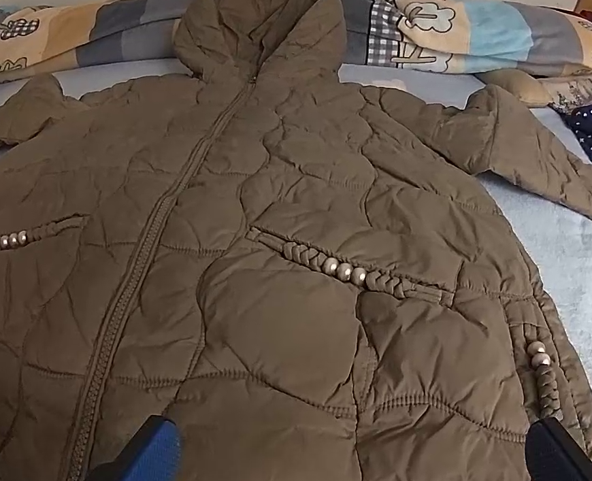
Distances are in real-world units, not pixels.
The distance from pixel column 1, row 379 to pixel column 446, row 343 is 25 cm.
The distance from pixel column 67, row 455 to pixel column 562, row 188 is 50 cm.
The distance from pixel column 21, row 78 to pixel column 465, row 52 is 94 cm.
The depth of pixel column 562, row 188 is 40 cm.
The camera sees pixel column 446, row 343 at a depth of 21 cm.
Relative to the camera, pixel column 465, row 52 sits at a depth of 71 cm.
